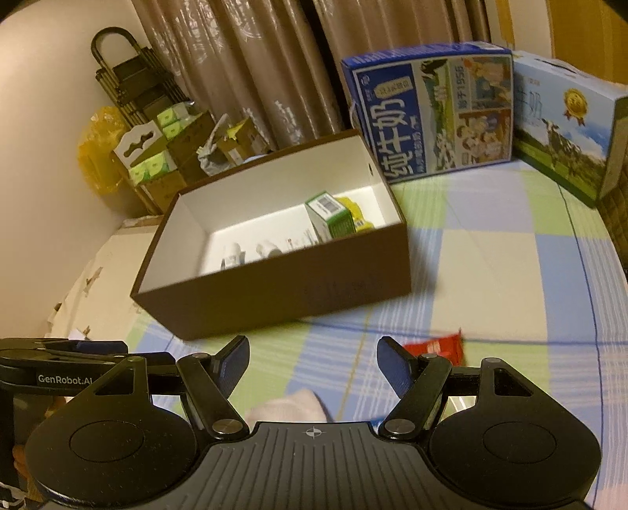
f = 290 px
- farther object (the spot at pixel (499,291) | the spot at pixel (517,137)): spot at pixel (517,137)
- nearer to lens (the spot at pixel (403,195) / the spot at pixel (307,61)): spot at pixel (403,195)
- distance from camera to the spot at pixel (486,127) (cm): 40
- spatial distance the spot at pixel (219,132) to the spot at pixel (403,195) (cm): 101
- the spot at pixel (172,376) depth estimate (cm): 8
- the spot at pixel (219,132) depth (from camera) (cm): 115
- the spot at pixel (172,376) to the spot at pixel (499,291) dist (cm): 35
